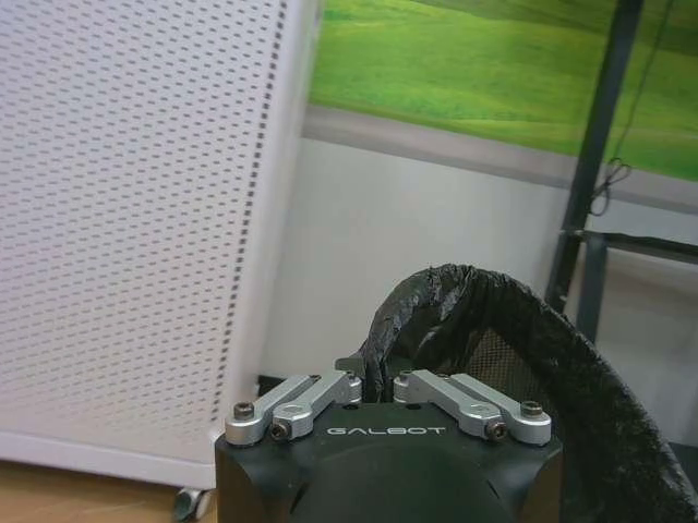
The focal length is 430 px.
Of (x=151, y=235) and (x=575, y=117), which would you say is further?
(x=575, y=117)

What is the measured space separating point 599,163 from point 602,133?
0.069 metres

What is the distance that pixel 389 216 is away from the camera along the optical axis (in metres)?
1.117

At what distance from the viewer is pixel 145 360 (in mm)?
643

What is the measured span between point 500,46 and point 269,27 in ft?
2.361

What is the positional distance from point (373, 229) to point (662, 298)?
817 millimetres

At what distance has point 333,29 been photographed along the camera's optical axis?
41.56 inches

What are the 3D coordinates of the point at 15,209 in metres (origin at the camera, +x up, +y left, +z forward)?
(0.083, 0.480, 0.609)

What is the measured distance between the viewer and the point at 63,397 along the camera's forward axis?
2.115 feet

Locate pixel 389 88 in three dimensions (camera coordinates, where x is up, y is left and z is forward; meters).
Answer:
(0.451, -0.097, 1.078)

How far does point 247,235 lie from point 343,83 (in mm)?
618

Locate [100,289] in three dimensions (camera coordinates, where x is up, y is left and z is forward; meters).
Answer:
(-0.032, 0.368, 0.627)

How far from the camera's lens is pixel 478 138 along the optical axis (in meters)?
1.100

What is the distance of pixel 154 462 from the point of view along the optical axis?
0.659m

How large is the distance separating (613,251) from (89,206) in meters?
1.190

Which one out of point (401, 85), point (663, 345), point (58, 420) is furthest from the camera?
point (663, 345)

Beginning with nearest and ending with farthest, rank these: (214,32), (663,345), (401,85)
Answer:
(214,32), (401,85), (663,345)

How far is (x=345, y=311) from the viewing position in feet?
3.752

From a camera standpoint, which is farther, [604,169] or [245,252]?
[604,169]

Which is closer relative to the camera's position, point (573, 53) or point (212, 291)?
point (212, 291)

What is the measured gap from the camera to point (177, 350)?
25.31 inches

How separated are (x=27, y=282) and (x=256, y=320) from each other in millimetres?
338

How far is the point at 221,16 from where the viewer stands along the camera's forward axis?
1.934ft
